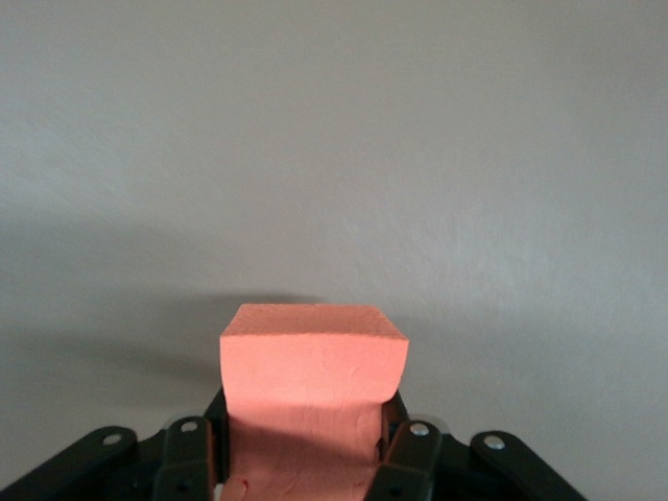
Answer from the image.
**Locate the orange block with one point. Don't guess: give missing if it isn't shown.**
<313, 365>

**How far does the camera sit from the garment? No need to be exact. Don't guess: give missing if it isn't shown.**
missing

